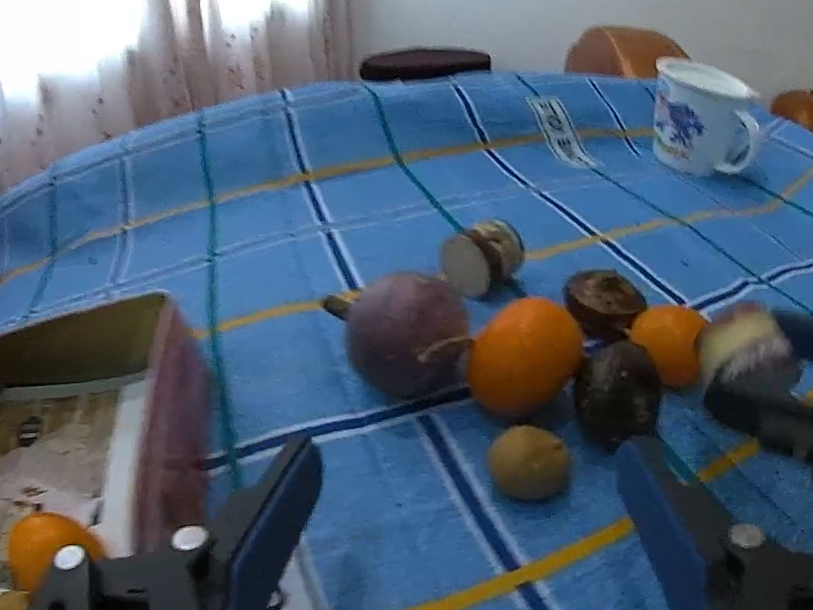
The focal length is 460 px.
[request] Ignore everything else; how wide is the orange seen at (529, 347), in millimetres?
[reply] 46 millimetres or so.
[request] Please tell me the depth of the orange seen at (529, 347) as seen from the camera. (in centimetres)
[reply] I'd say 16.0 centimetres.
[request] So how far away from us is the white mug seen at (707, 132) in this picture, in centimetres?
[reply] Roughly 36.0 centimetres from the viewpoint.
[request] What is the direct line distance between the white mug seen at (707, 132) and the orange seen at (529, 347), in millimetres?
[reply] The distance is about 336 millimetres.
